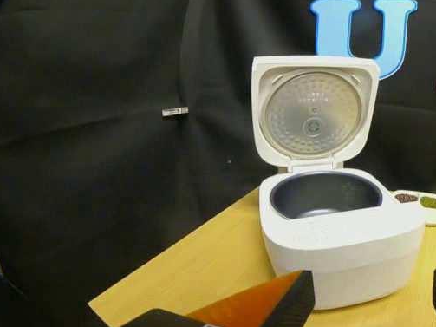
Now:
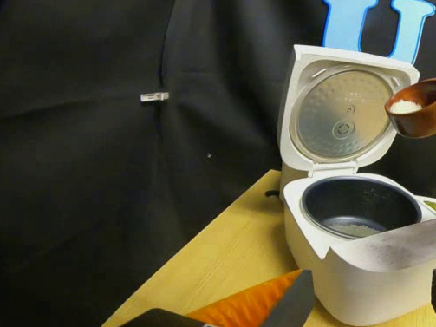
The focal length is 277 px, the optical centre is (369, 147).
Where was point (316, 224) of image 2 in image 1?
[282, 216]
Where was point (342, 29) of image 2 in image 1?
[331, 34]
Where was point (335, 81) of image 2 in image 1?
[295, 84]
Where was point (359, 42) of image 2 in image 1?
[348, 45]
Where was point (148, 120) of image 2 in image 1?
[171, 132]
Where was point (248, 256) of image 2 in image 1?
[237, 243]
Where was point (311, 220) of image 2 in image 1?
[278, 213]
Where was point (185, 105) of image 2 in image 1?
[204, 117]
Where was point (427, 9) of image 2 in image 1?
[409, 6]
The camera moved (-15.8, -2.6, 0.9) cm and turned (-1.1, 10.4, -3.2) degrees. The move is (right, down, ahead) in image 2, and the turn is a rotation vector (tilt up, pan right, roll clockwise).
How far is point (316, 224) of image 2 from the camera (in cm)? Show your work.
In image 1: (282, 216)
Lens distortion: too large to triangulate
Depth ≈ 38.3 cm
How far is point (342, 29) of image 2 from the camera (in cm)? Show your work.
In image 1: (331, 34)
Lens distortion: too large to triangulate
Depth ≈ 75.0 cm
